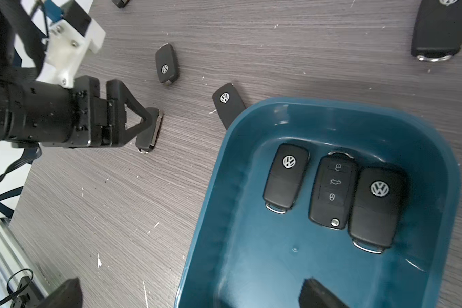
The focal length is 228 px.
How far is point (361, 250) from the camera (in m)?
0.208
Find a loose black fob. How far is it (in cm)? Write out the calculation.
Pixel: (229, 102)
Endpoints: (217, 111), (241, 98)
Apparent size = √((241 − 217)² + (111 − 98)²) = 27 px
Physical size ≈ 3.5 cm
Depth = focal length × physical size / apparent size = 228 × 3.5 / 27 = 29.6 cm
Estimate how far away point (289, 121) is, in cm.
23.6
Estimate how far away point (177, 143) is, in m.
0.346
